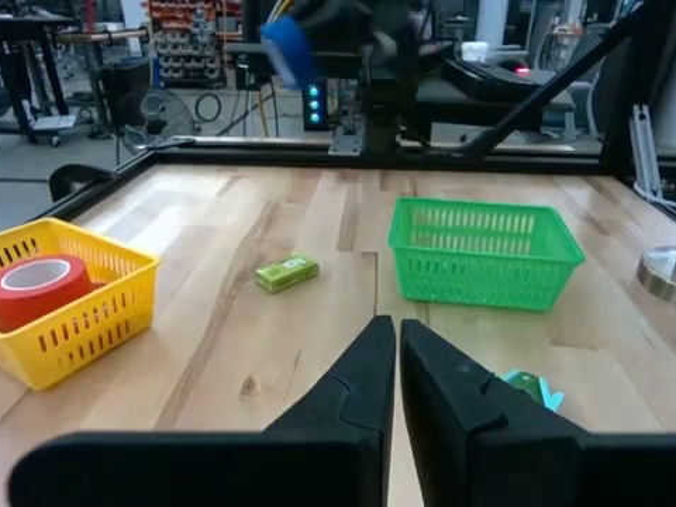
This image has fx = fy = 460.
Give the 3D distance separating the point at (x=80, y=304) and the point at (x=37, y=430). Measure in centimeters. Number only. 7.6
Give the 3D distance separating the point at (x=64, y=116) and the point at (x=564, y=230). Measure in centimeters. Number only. 375.5
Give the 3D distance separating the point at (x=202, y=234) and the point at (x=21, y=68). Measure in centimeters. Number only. 339.2
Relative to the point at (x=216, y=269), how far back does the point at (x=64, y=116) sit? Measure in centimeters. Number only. 288.3
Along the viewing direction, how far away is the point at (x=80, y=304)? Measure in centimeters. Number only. 29.6
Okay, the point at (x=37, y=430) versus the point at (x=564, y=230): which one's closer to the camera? point at (x=37, y=430)
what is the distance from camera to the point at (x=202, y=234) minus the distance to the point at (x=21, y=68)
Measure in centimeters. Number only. -253.4
